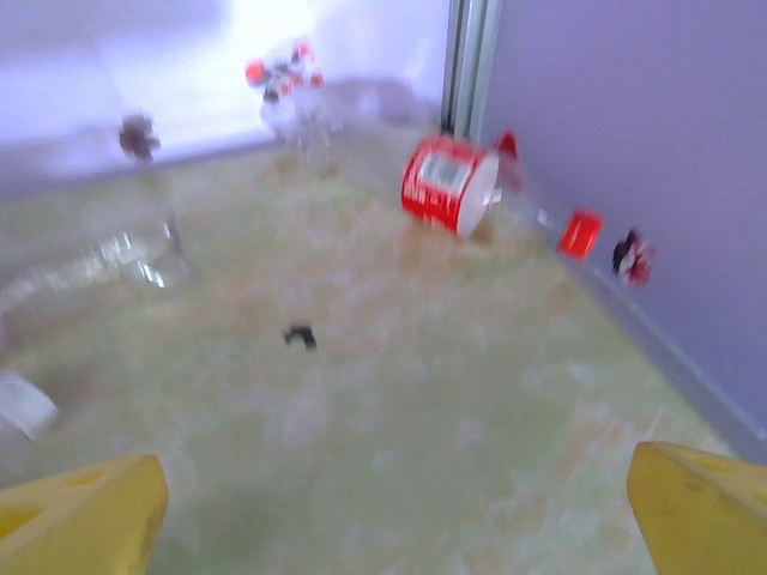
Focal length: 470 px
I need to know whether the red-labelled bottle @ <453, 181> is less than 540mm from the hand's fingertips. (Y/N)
Y
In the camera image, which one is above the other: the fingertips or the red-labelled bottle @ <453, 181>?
the red-labelled bottle @ <453, 181>
